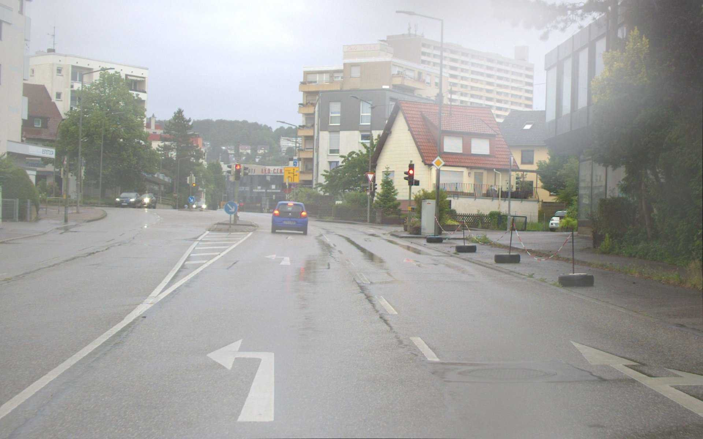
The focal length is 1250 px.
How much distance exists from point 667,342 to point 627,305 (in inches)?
181

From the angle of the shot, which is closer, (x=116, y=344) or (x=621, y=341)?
(x=116, y=344)

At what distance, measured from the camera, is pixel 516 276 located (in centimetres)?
2517

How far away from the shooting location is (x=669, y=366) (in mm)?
11348

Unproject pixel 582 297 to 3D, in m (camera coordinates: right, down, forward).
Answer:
(3.69, 1.29, 19.83)

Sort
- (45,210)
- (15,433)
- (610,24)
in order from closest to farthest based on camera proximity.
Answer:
(15,433) → (610,24) → (45,210)

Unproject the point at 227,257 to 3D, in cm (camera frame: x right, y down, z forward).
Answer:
(-290, 100, 3004)

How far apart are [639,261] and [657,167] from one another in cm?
551

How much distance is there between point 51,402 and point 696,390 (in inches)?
198

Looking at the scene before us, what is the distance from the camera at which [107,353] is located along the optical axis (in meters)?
12.0

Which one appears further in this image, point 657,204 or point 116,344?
point 657,204

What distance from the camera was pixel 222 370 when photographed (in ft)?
35.9

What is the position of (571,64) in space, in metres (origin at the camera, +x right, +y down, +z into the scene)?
(8.43, -5.68, 47.57)

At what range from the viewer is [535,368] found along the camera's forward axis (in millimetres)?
11277

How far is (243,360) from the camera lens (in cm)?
1167

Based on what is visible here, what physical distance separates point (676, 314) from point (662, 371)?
18.7ft

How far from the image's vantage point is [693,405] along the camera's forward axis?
9.21 metres

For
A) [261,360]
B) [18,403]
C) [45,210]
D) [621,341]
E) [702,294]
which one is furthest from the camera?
[45,210]

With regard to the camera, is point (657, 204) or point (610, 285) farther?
point (657, 204)

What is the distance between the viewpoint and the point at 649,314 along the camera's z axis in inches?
657

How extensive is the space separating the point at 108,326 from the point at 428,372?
478 cm

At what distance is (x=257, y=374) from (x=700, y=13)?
1421cm

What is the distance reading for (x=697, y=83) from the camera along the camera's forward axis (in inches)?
937
